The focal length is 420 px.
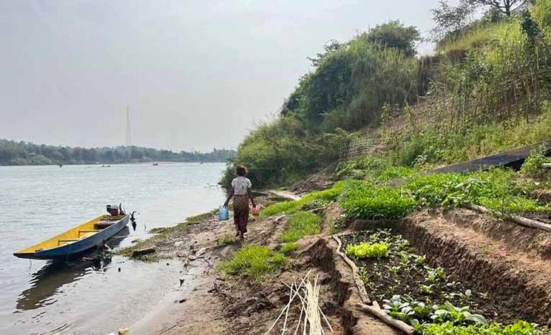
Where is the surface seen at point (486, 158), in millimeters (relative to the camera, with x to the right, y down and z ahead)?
(4837, -204, 9547)

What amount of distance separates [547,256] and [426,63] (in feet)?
80.5

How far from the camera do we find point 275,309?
6.03 meters

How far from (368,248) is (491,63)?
33.8ft

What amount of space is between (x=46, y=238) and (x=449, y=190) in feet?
57.1

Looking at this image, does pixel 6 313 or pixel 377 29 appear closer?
pixel 6 313

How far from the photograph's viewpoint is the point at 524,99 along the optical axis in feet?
37.6

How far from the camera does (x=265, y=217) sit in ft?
44.2

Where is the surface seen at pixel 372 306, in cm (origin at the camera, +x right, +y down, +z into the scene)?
(100, 143, 428)

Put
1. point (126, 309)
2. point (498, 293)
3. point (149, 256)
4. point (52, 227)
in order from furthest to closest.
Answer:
point (52, 227) → point (149, 256) → point (126, 309) → point (498, 293)

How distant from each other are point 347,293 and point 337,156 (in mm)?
19939

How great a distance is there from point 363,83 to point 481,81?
1475 centimetres

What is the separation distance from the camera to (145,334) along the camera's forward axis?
273 inches

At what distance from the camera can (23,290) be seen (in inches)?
420

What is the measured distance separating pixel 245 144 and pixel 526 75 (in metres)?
24.2

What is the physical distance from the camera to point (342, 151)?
2344cm

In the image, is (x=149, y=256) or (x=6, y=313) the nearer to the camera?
(x=6, y=313)

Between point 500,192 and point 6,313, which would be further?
point 6,313

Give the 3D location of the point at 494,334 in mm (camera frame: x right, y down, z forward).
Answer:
(1629, 1244, 3096)

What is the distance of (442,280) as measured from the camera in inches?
191

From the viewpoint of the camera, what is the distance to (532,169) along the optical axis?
7.50 m

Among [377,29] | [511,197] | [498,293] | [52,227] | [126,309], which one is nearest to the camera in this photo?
[498,293]

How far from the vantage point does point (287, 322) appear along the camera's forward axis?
17.5 ft
